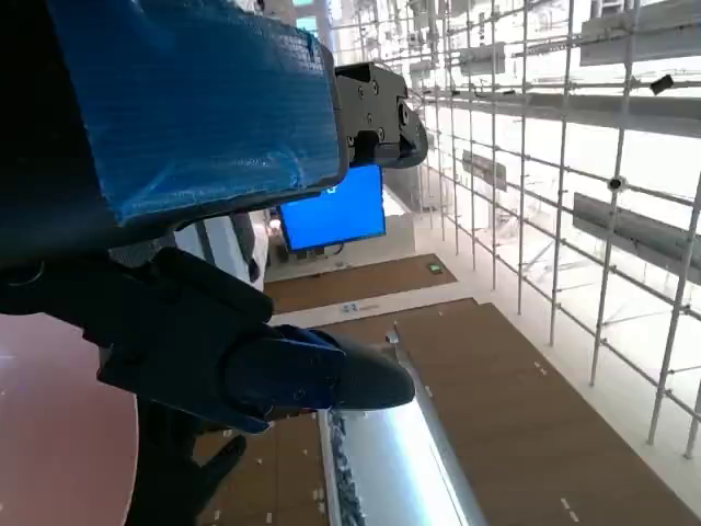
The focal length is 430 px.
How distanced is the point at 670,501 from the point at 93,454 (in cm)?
282.2

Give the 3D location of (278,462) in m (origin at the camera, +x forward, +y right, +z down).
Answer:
(2.634, -0.433, 1.213)

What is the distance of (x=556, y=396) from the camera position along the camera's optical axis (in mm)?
2932

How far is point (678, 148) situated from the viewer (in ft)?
8.120

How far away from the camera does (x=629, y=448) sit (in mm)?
2484

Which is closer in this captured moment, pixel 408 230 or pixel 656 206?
pixel 656 206

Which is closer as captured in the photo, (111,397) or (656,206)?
(111,397)

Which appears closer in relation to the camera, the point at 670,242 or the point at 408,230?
the point at 670,242

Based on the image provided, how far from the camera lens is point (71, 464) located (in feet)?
1.018

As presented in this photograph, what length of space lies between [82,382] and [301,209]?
1171mm

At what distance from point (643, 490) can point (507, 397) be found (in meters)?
0.910

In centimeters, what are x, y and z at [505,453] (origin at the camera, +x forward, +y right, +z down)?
(256.6, 94.0, 112.5)

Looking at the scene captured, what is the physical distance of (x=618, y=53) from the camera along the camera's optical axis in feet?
8.532

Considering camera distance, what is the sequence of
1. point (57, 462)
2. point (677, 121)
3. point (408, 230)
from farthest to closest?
point (408, 230)
point (677, 121)
point (57, 462)

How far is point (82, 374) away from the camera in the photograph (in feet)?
1.056

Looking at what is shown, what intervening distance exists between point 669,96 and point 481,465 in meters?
2.324

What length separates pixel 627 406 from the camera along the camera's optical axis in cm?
284.5

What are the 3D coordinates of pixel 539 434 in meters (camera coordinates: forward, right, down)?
(2.659, 1.187, 1.051)

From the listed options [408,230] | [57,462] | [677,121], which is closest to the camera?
[57,462]

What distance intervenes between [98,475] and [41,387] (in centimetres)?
7.7

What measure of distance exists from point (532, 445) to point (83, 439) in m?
2.793

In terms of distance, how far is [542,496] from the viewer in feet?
7.480

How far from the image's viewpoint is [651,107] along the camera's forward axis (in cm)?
247.3
